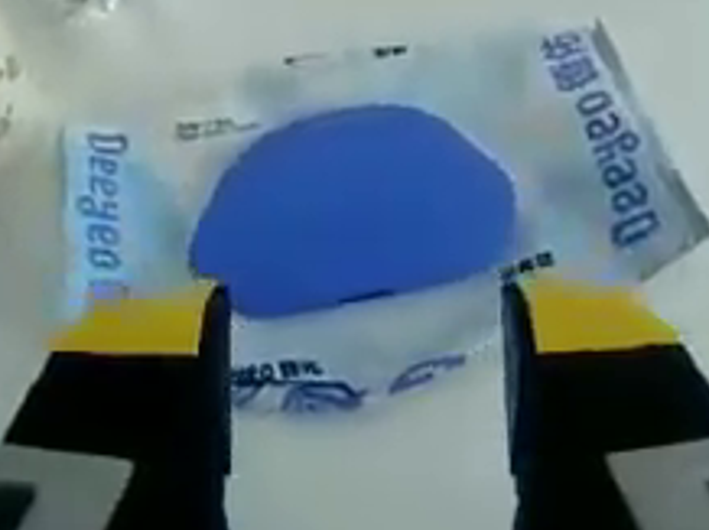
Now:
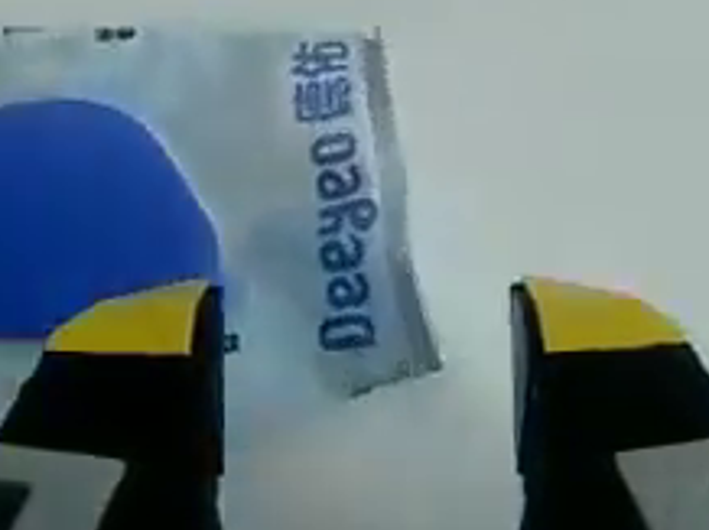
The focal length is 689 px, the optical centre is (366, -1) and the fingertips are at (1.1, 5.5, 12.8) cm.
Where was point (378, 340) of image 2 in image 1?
[662, 226]
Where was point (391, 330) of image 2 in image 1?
[672, 216]
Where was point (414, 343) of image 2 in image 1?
[692, 220]
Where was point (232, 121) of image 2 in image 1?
[507, 100]
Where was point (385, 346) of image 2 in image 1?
[668, 229]
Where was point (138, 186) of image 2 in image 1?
[443, 161]
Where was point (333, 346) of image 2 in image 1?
[625, 242]
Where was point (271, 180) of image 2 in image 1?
[550, 135]
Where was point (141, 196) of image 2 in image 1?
[448, 168]
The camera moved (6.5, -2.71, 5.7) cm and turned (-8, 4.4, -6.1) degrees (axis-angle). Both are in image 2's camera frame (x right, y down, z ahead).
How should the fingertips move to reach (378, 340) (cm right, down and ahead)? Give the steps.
In image 1: (662, 226)
Lens distortion: noticeable, but triangulation still works here
Without the rotation = (662, 226) rotated by (8, -4.4, 6.1) degrees = (573, 144)
Shift in y = 144 - 340 = -196 px
Pixels from centre = 144 - (-1) = 145 px
Depth = (focal length × move down - pixels from centre × move ahead) / shift = (689 × (-2.71) - 145 × 5.7) / (-196) = (-1867.19 - 826.5) / (-196) = -2693.69 / (-196) = 13.7 cm
Right of the camera ≈ 0.3 cm
Down from the camera ≈ 7.4 cm
Offset = (right, down, depth) - fingertips = (0.3, 7.4, 13.7) - (1.1, 5.5, 12.8) = (-0.8, 1.9, 0.9) cm
Is that point where the fingertips would close? no
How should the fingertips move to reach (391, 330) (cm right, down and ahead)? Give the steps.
In image 1: (672, 216)
Lens distortion: noticeable, but triangulation still works here
Without the rotation = (672, 216) rotated by (8, -4.4, 6.1) degrees = (583, 136)
Shift in y = 136 - 330 = -194 px
Pixels from centre = 136 - (-1) = 137 px
Depth = (focal length × move down - pixels from centre × move ahead) / shift = (689 × (-2.71) - 137 × 5.7) / (-194) = (-1867.19 - 780.9) / (-194) = -2648.09 / (-194) = 13.6 cm
Right of the camera ≈ 0.6 cm
Down from the camera ≈ 7.1 cm
Offset = (right, down, depth) - fingertips = (0.6, 7.1, 13.6) - (1.1, 5.5, 12.8) = (-0.5, 1.6, 0.8) cm
Is that point where the fingertips would close? maybe
